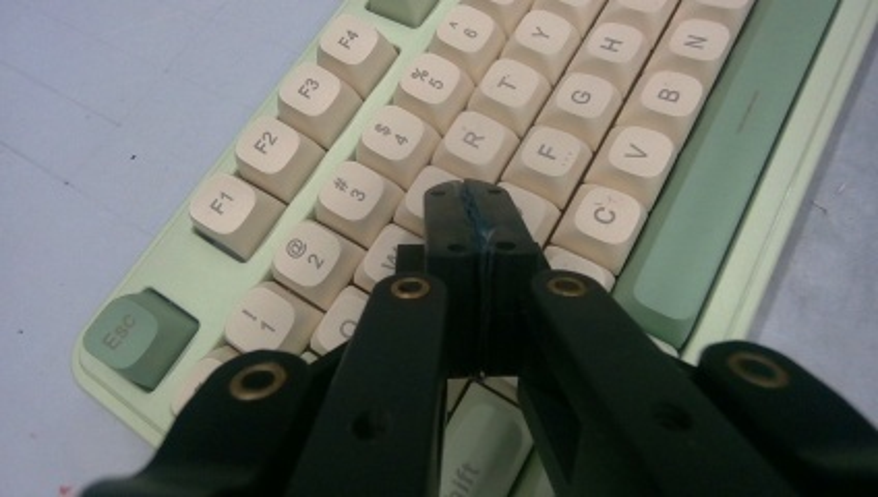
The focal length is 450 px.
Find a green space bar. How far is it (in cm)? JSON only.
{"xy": [665, 280], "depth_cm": 9.8}
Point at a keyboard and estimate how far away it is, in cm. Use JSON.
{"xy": [640, 110], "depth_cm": 11.3}
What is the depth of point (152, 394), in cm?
10.7
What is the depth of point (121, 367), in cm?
10.2
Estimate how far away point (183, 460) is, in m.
0.05
